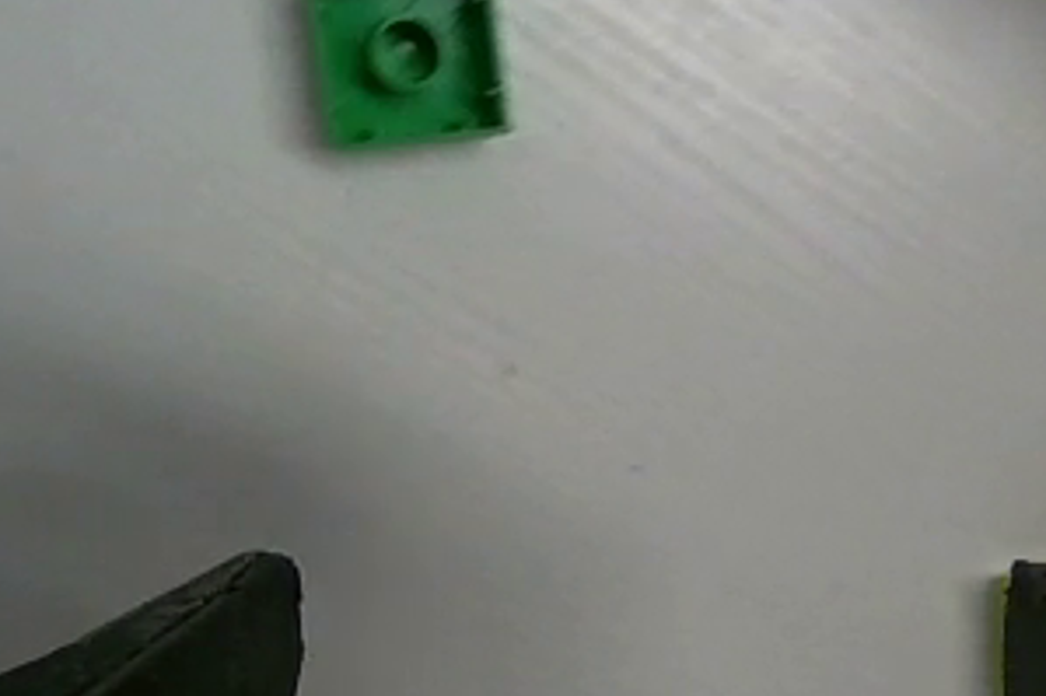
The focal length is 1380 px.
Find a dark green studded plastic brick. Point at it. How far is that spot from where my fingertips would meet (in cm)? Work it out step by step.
Where the fingertips would meet: pixel (645, 591), depth ≈ 14.9 cm
Dark green studded plastic brick: pixel (407, 40), depth ≈ 24.6 cm
Ahead = object depth - fingertip depth = 24.6 - 14.9 = 9.7 cm
Right of the fingertips ≈ -4.6 cm
Down from the fingertips ≈ -8.8 cm
Total distance = √(ahead² + right² + down²) = √(9.7² + (-4.6)² + (-8.8)²) = 13.9 cm
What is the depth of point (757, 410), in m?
0.295
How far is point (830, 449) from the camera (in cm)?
30.1
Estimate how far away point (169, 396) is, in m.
0.260
